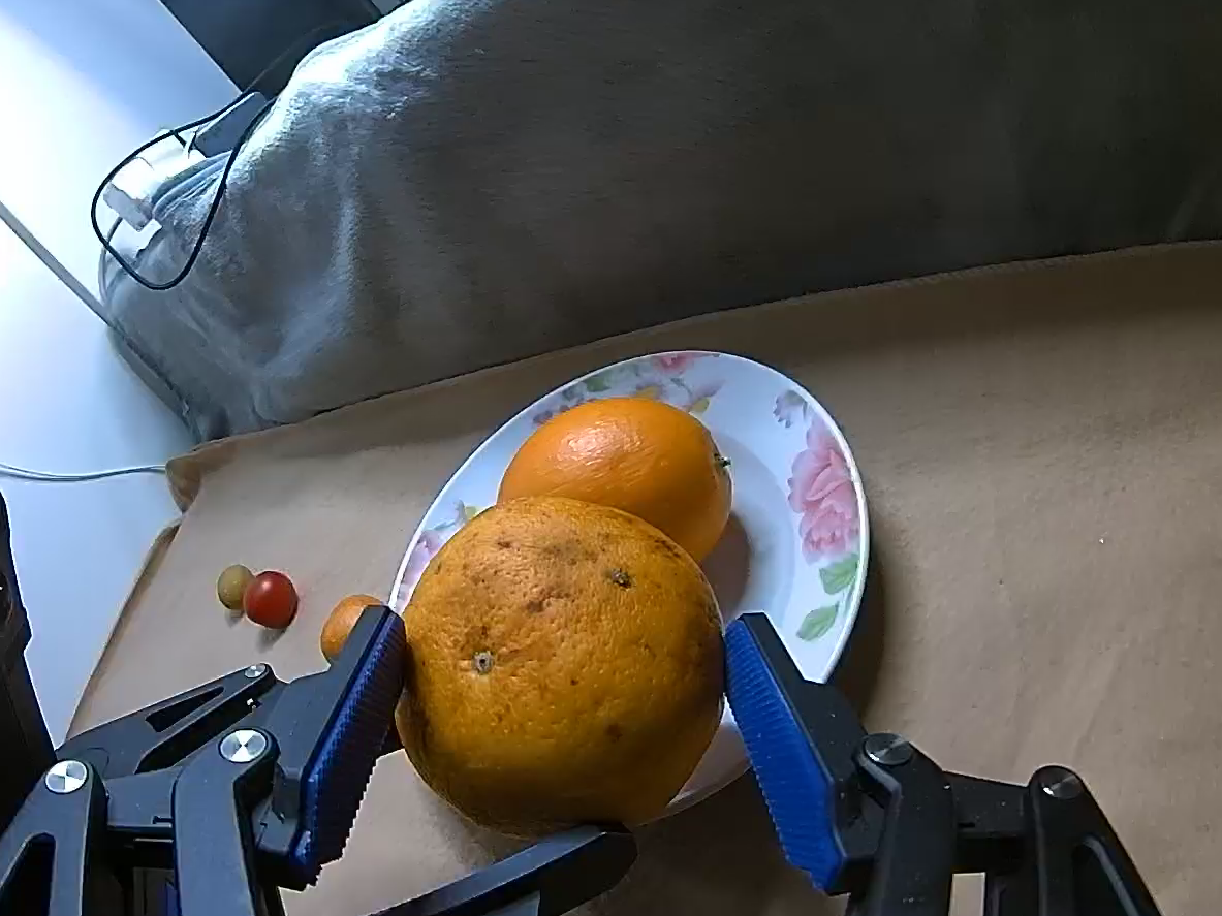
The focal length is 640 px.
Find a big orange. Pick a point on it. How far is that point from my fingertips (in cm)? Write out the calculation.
Where the fingertips would meet: pixel (563, 636), depth ≈ 12.9 cm
Big orange: pixel (643, 458), depth ≈ 17.7 cm
Ahead = object depth - fingertip depth = 17.7 - 12.9 = 4.8 cm
Right of the fingertips ≈ 2.3 cm
Down from the fingertips ≈ -3.7 cm
Distance = √(ahead² + right² + down²) = √(4.8² + 2.3² + (-3.7)²) = 6.5 cm
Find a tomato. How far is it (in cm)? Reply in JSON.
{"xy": [270, 598], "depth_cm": 32.9}
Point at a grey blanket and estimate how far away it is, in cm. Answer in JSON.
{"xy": [825, 48], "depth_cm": 15.4}
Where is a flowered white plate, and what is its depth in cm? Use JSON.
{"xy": [791, 556], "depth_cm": 17.9}
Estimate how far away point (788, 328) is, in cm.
23.7
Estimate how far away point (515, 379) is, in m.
0.320
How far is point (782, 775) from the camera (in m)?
0.080
